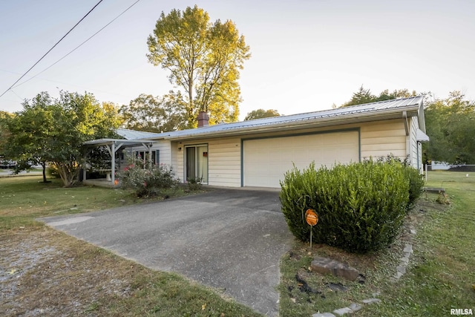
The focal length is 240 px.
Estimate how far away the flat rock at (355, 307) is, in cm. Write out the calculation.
Opposite edges: (348, 307), (361, 307)
Real size ≈ 11.1 cm
Apparent size = 361 − 348 = 13 px
Depth = focal length × real size / apparent size = 240 × 11.1 / 13 = 204.9 cm
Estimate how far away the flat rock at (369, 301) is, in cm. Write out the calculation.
Opposite edges: (361, 302), (380, 299)
Real size ≈ 16.5 cm
Apparent size = √((380 − 361)² + (302 − 299)²) = 19 px
Depth = focal length × real size / apparent size = 240 × 16.5 / 19 = 208.4 cm
